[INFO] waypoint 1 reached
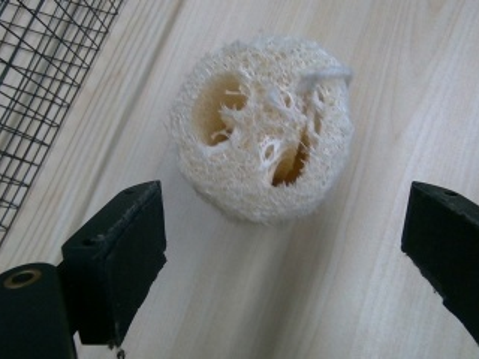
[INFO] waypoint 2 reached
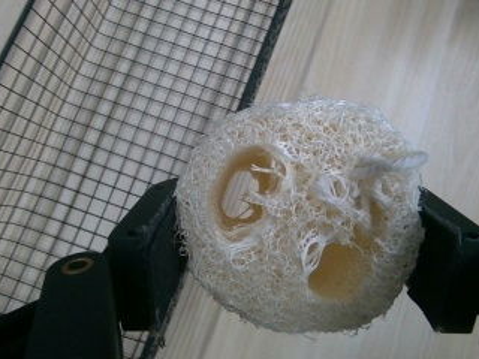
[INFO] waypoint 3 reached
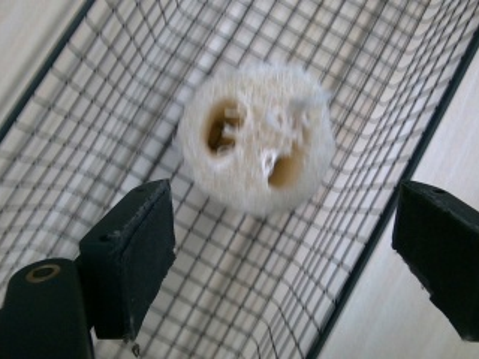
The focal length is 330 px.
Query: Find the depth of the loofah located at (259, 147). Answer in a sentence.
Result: It's 126 millimetres away.
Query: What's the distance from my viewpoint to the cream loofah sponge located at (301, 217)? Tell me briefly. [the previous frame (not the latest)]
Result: Looks like 76 millimetres.
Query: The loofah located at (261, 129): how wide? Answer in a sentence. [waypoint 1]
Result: It measures about 58 millimetres.
